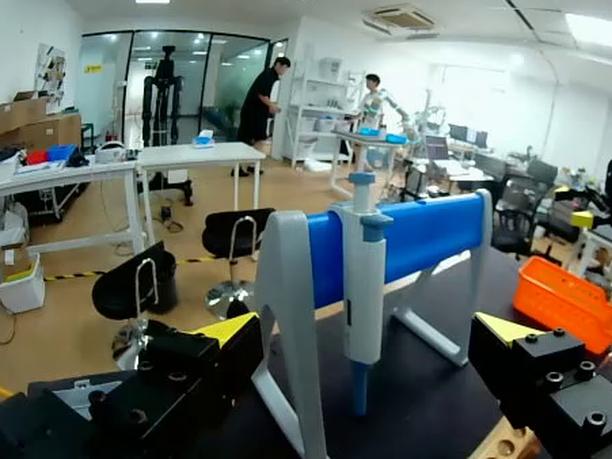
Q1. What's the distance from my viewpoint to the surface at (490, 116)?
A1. Its depth is about 445.9cm.

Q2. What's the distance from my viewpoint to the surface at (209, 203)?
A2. Its depth is about 288.9cm.

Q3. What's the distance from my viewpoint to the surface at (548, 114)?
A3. Its depth is about 339.7cm.

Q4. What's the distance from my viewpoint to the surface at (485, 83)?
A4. Its depth is about 435.8cm.

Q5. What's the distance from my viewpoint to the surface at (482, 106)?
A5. Its depth is about 455.8cm.

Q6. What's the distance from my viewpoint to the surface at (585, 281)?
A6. Its depth is about 43.5cm.

